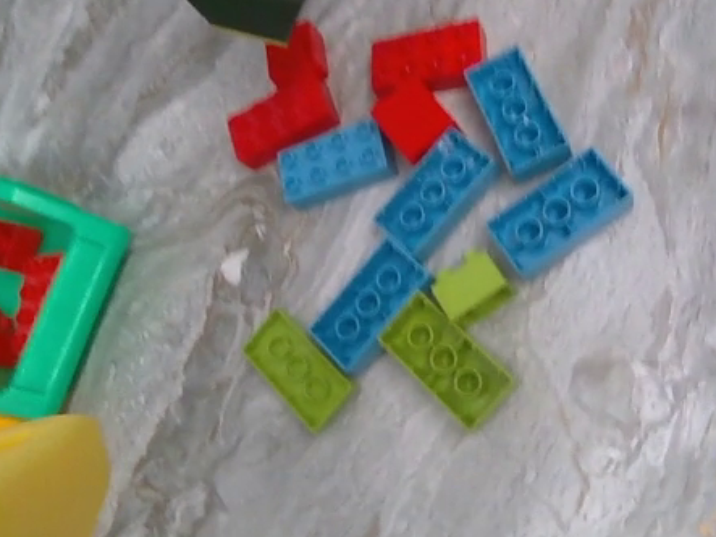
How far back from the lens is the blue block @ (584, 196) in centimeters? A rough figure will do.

30 cm

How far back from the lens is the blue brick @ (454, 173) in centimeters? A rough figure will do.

33 cm

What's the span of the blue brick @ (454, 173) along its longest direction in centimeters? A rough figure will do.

6 cm

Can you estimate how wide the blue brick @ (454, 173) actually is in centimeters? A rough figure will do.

3 cm

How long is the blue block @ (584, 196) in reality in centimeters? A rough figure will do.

6 cm

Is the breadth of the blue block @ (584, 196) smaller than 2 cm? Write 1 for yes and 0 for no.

0

